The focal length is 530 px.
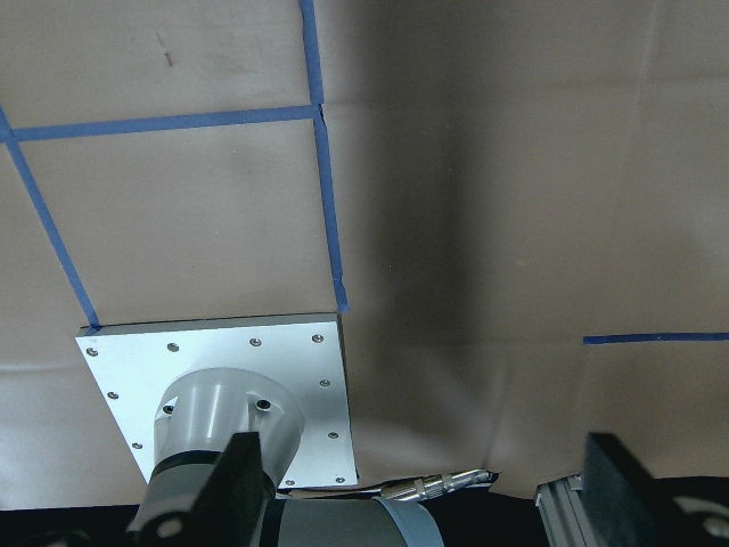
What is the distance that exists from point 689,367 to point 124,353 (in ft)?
1.895

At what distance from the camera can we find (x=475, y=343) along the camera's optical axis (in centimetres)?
53.5

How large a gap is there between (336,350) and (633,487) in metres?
0.426

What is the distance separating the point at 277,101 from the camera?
39.8cm

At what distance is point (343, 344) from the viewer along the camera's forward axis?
1.756ft

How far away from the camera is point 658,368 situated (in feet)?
1.820

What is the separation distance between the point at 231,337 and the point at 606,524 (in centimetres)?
43.7

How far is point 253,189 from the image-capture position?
44.0 centimetres

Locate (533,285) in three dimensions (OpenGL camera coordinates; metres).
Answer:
(0.148, -0.012, -0.495)

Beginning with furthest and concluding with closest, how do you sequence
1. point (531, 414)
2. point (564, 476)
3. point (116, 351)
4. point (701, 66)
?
point (564, 476), point (531, 414), point (116, 351), point (701, 66)

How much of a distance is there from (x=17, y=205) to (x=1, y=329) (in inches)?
6.11

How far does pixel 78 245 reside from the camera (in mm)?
470

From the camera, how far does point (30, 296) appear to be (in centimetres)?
50.3

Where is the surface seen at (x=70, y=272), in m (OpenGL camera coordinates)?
(-0.279, 0.000, -0.488)

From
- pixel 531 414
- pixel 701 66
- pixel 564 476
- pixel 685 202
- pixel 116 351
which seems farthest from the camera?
pixel 564 476

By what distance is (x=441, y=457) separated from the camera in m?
0.637

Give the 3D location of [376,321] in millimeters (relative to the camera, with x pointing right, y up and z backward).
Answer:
(2, -48, -520)

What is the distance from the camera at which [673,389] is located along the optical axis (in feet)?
1.874

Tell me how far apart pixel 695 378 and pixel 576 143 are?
0.315 m

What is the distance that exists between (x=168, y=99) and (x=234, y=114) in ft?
0.160

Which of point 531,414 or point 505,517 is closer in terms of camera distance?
point 531,414

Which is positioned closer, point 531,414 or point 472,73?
point 472,73

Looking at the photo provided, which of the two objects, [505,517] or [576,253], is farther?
[505,517]
